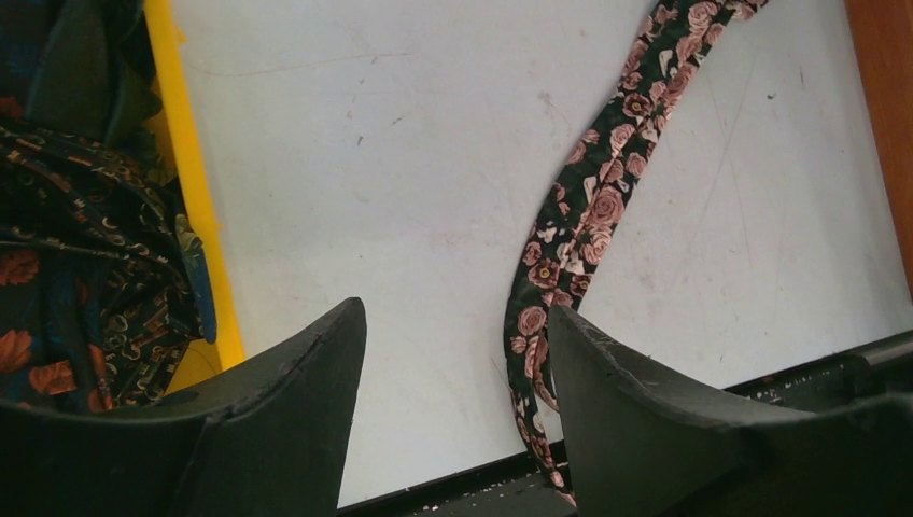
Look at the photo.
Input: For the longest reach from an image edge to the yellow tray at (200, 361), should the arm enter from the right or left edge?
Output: Right
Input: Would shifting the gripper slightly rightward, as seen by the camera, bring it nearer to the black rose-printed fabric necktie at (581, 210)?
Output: Yes
